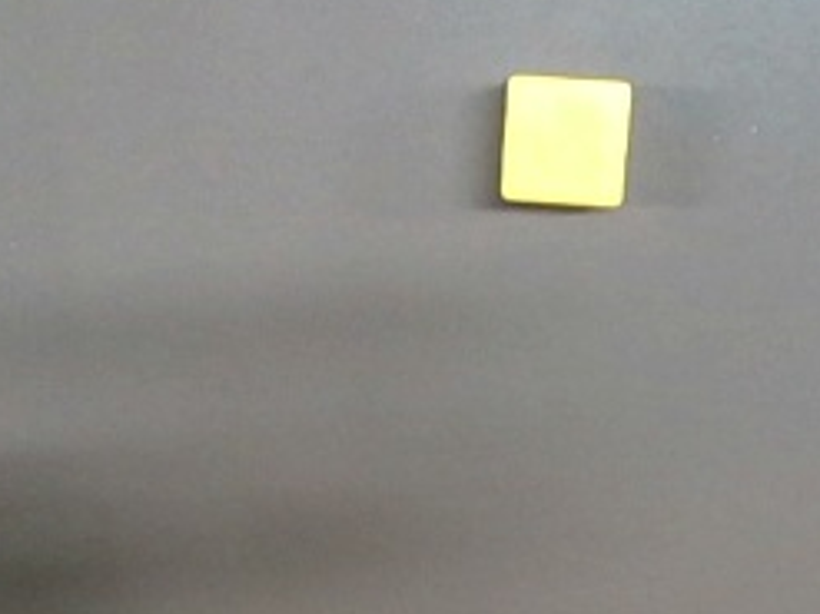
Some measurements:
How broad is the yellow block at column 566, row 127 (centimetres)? 4.9 centimetres
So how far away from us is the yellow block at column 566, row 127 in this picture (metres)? 0.527 metres
